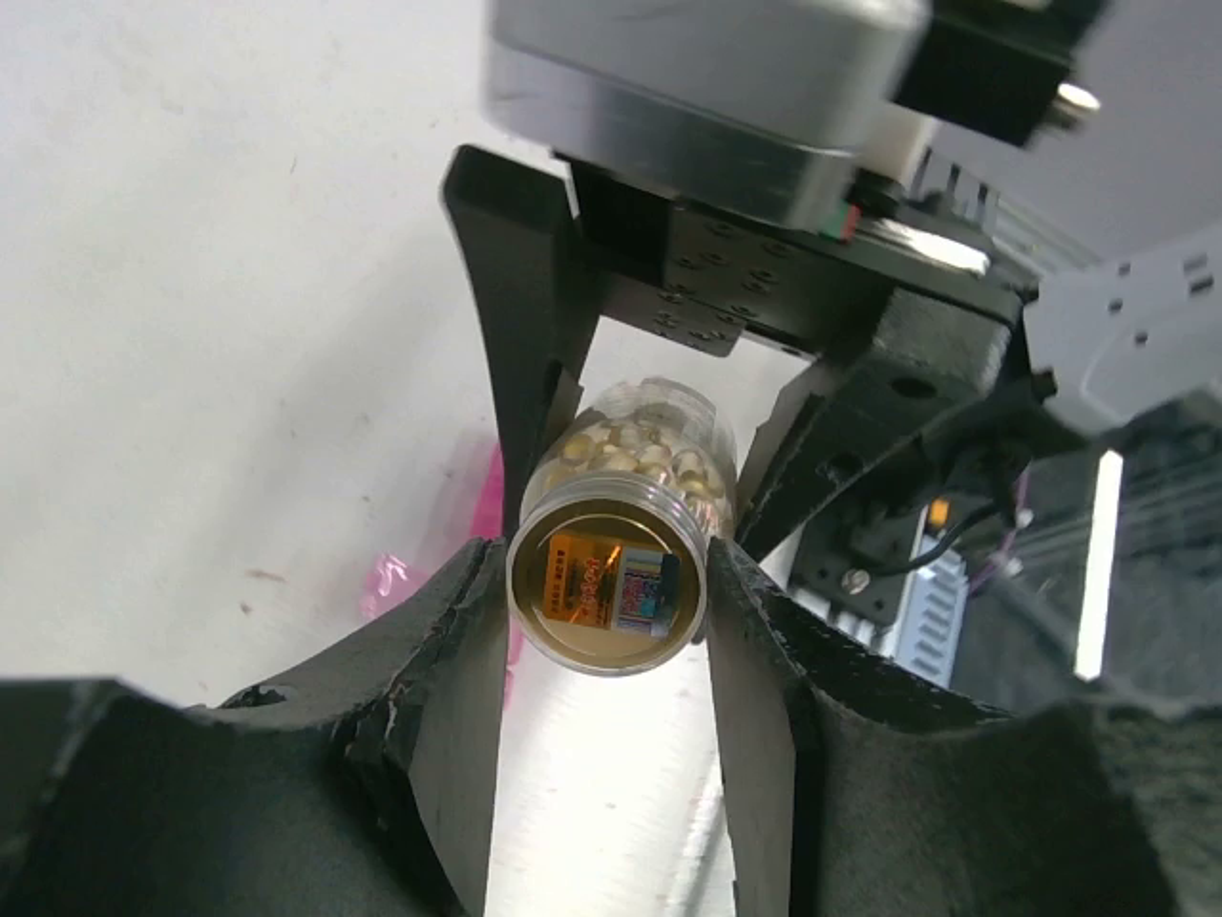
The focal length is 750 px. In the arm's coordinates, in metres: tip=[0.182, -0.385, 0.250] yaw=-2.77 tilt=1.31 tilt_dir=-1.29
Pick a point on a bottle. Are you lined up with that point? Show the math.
Bottle: at (631, 495)
Going straight down, the gripper lands at: (612, 556)
Error right in the image ≈ 0.000 m
Error up in the image ≈ 0.009 m
Image right, in the arm's axes = (cos(yaw), sin(yaw)) = (cos(-2.77), sin(-2.77)) = (-0.932, -0.363)
Image up, in the arm's axes = (-sin(yaw), cos(yaw)) = (0.363, -0.932)
Move = error right * image right + error up * image up = 0.000 * (-0.932, -0.363) + 0.009 * (0.363, -0.932) = (0.003, -0.008) m
Goal = tip + move = (0.182, -0.385) + (0.003, -0.008) = (0.185, -0.393) m
Distance to move = sqrt(0.003^2 + (-0.008)^2) = 0.009 m
Lined up (within 0.02 m)? 0.009 < 0.02, so yes
